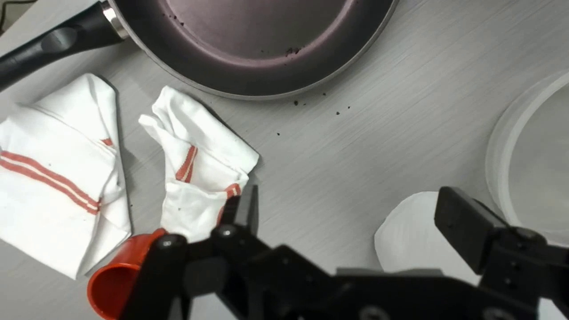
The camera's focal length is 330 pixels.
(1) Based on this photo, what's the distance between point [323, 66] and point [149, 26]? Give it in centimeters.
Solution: About 19.4 cm, straight-line.
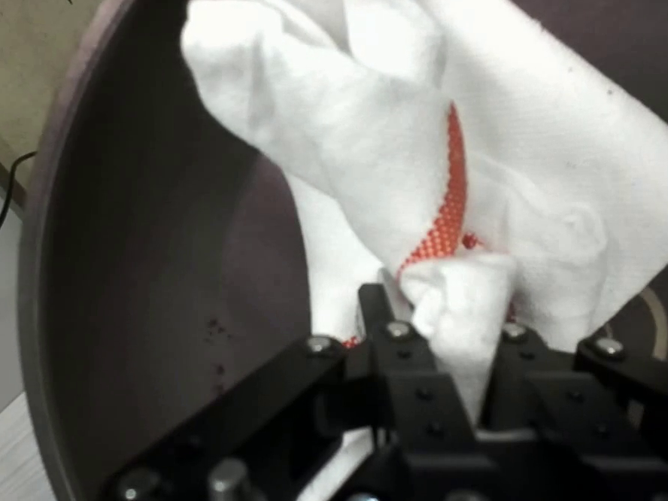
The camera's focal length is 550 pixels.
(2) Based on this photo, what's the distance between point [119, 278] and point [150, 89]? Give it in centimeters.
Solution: About 6.2 cm, straight-line.
